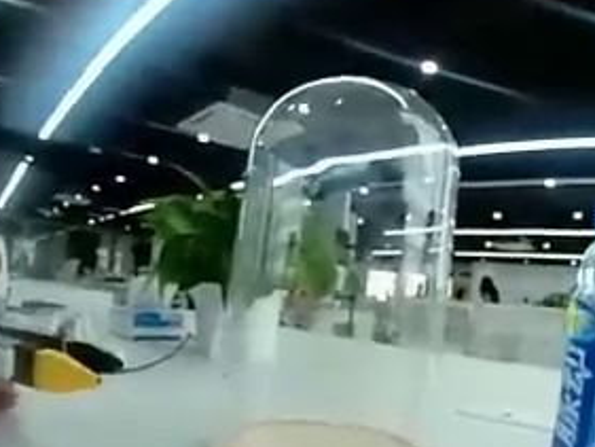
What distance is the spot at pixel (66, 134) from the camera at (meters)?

That's 5.008 m.

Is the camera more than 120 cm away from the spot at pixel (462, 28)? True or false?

true

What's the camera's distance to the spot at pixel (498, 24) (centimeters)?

Close to 265.3 cm.

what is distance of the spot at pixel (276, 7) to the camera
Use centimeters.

It's roughly 297.9 cm from the lens.

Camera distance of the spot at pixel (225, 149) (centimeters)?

531.0 cm, roughly.

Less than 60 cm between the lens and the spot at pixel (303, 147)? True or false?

true

